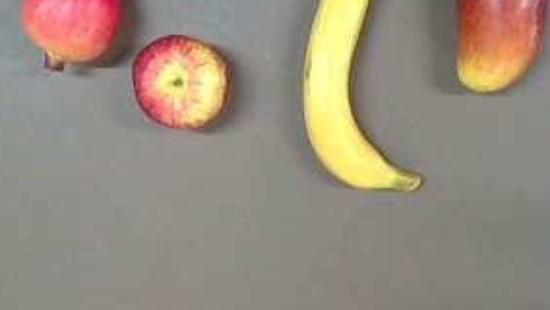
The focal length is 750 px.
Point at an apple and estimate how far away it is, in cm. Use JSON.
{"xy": [177, 70], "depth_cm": 56.9}
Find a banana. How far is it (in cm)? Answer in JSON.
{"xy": [345, 152], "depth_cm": 59.6}
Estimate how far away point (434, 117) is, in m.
0.618
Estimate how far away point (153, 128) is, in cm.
64.3
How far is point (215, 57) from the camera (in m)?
0.577
